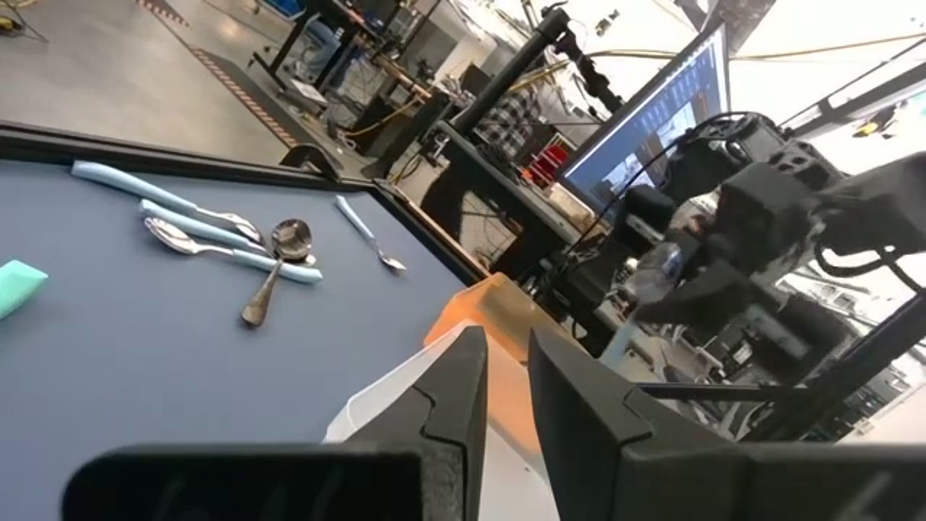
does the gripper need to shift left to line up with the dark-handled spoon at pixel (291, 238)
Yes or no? Yes.
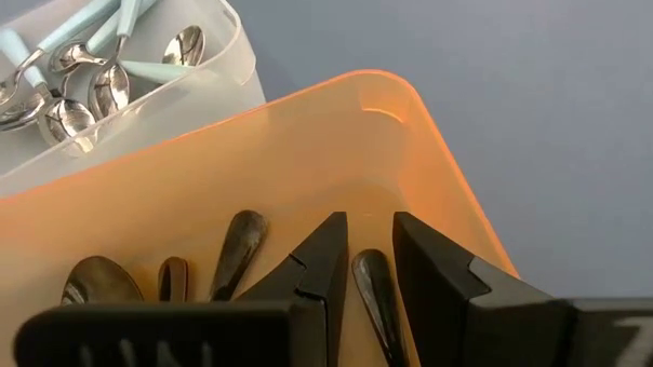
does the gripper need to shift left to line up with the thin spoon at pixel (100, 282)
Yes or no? Yes.
